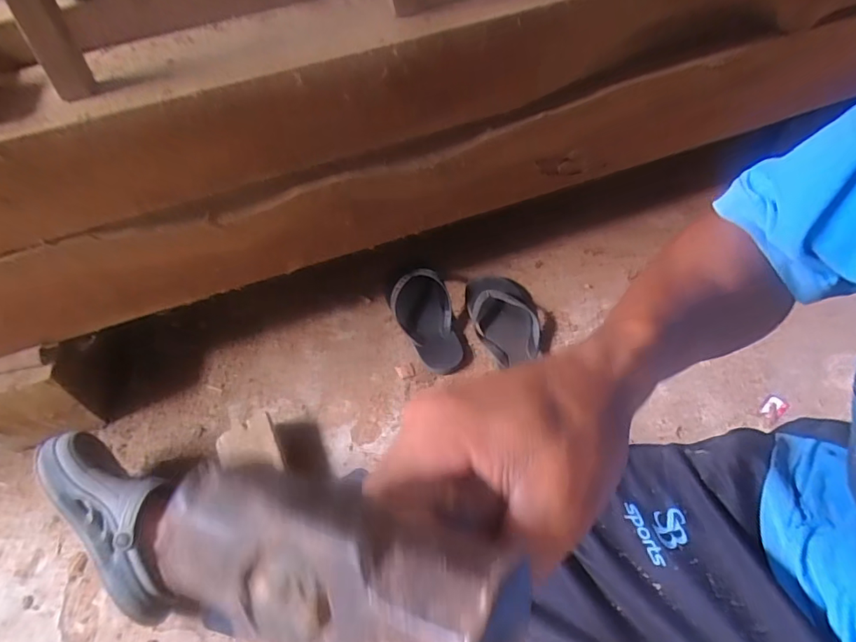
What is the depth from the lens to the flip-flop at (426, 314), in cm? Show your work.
Opposite edges: (408, 271), (449, 373)
Physical span parallel to the image plane ≈ 18.7 cm
Span in pixels = √((449 − 408)² + (373 − 271)²) = 110 px
Focal length ≈ 490 px
Depth = focal length × physical span ÷ span in pixels = 490 × 18.7 ÷ 110 = 83.3 cm
